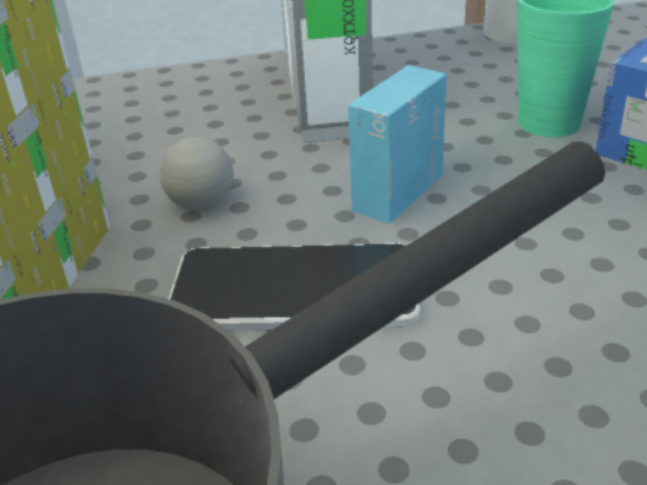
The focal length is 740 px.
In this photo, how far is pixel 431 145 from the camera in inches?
19.60

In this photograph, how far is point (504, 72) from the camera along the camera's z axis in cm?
67.3

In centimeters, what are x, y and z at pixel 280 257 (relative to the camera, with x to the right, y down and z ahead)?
(-2.6, 0.9, 44.9)

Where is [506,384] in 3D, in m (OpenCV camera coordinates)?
(0.091, 0.071, 0.369)

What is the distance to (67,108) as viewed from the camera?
1.416ft

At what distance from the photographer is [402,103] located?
1.474ft

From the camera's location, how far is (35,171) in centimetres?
40.3

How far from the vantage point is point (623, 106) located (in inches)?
20.08

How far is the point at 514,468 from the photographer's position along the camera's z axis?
330 mm

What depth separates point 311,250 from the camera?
17.85 inches

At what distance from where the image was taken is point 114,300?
0.29 metres
